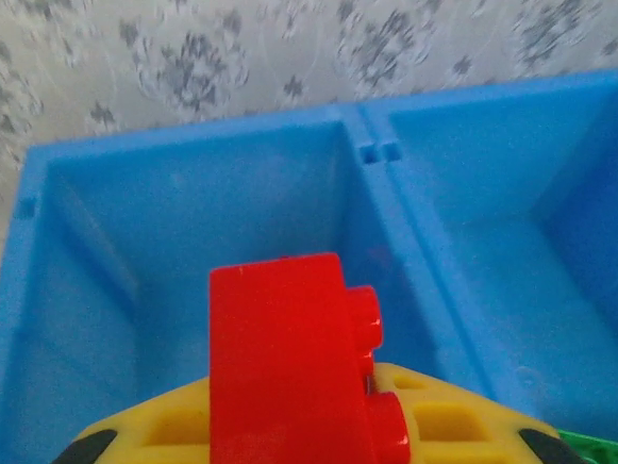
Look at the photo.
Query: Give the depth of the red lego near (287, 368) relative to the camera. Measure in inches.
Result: 2.2in.
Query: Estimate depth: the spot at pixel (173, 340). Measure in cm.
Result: 24.4cm.
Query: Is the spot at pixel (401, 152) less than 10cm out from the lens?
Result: No.
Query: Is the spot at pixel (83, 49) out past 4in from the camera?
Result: Yes.
